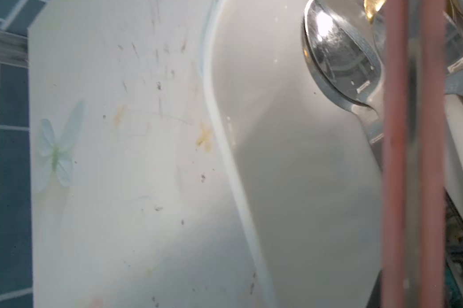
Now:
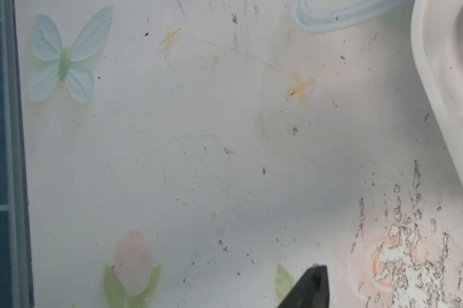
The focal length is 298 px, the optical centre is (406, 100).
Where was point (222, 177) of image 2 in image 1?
[153, 236]
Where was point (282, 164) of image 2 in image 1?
[194, 215]
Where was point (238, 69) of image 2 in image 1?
[162, 131]
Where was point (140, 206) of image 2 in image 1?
[100, 274]
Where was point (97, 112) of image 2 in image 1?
[74, 193]
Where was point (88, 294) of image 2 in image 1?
out of view
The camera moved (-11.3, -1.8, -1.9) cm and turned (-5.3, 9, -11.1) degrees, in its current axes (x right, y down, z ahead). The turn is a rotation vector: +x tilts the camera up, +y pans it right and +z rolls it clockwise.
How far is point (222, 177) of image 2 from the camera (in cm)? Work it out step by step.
Match in image 1: (153, 236)
Lens distortion: small, but non-square pixels can throw off triangulation
Depth ≈ 23.2 cm
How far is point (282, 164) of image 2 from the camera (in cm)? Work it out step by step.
Match in image 1: (194, 215)
Lens distortion: small, but non-square pixels can throw off triangulation
Depth ≈ 22.2 cm
